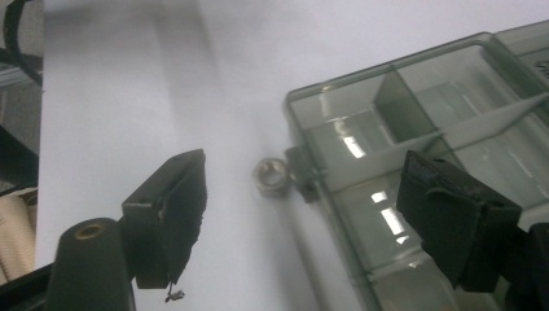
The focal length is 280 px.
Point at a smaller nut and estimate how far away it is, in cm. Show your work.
Pixel: (271, 174)
Opposite edges: (271, 158), (271, 196)
Apparent size = 196 - 158 = 38 px
True size ≈ 2.2 cm
Distance = focal length * true size / apparent size = 280 * 2.2 / 38 = 16.2 cm
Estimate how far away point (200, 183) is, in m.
0.089
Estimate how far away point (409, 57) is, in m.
0.159
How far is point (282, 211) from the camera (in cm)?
16.7
